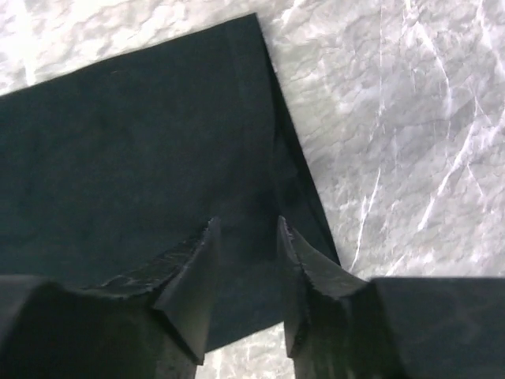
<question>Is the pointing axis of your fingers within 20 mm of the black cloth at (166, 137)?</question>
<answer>no</answer>
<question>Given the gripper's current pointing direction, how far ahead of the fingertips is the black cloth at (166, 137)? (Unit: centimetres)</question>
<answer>7.7</answer>
